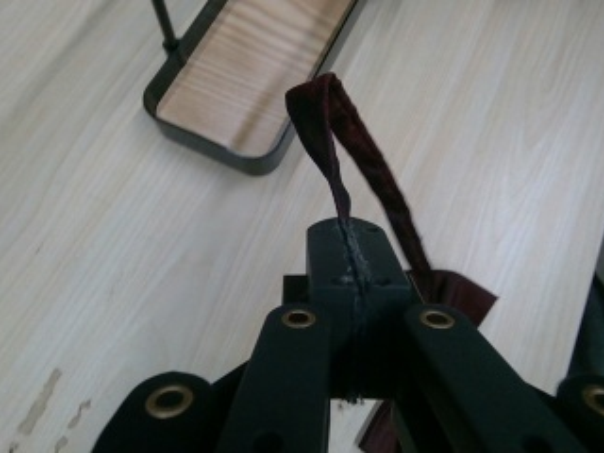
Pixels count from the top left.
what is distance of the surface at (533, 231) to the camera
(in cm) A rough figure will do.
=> 28 cm.
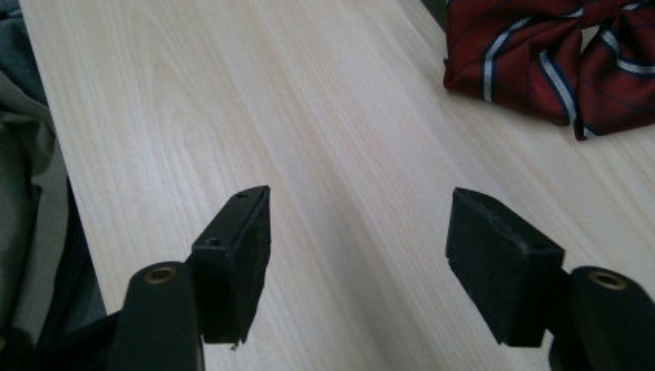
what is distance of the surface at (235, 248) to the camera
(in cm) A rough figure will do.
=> 7 cm.
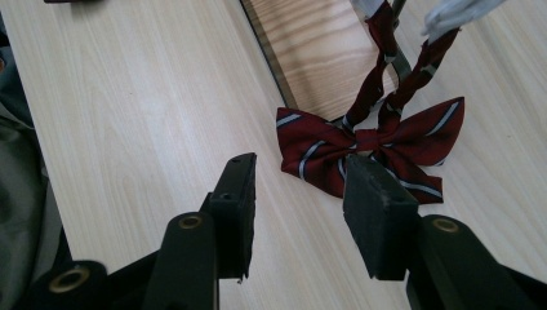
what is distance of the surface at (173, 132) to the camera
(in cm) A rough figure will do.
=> 26 cm.
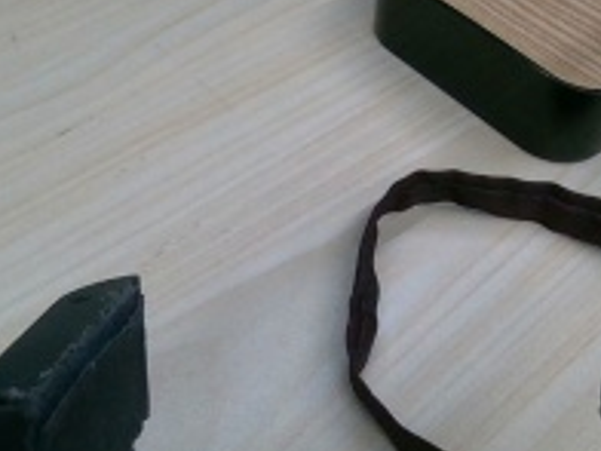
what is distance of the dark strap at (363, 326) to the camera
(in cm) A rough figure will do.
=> 17 cm.
